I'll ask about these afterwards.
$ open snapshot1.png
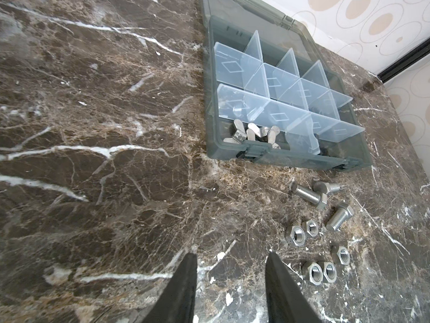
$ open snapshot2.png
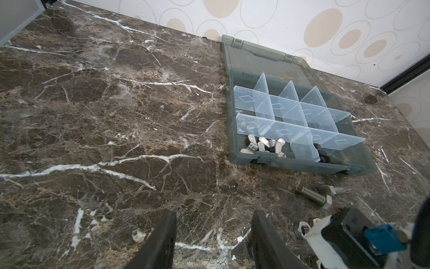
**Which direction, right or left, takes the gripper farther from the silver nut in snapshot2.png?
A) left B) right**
A

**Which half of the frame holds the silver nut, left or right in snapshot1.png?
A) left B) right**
B

